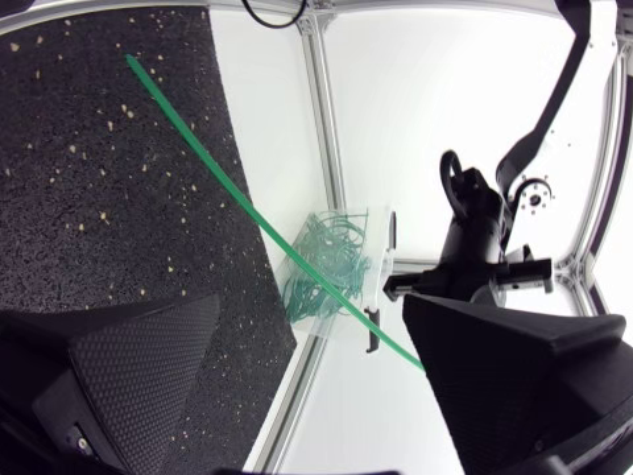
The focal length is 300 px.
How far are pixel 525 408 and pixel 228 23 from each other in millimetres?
440

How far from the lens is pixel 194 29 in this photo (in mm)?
241

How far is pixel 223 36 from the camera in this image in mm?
303

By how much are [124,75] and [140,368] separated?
230 millimetres

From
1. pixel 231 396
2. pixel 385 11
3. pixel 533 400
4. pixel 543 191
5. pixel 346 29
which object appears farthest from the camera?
pixel 346 29

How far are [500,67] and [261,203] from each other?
0.584 meters

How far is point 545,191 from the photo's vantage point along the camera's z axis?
226 mm

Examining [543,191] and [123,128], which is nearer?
[123,128]

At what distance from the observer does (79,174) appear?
16.1 cm

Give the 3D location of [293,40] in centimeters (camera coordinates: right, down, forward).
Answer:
(-4.6, -39.1, 50.3)

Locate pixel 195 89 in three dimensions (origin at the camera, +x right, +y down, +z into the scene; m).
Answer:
(-0.126, -0.153, 0.266)

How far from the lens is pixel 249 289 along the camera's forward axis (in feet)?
1.330

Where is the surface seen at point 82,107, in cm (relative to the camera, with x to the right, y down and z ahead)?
(-16.8, -9.1, 15.1)

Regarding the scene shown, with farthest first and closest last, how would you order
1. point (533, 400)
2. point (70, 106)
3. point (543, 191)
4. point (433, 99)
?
point (433, 99) > point (543, 191) > point (70, 106) > point (533, 400)

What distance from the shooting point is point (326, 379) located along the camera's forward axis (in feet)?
2.088

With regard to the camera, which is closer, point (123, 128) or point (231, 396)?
point (123, 128)

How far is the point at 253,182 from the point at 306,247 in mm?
178

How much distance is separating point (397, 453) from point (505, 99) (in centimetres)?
78.4

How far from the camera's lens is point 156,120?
225 mm

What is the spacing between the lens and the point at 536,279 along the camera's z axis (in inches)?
7.06

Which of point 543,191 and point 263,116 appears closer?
point 543,191

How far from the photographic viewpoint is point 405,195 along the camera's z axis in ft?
2.471

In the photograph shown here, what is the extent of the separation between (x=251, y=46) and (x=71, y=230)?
0.356 meters
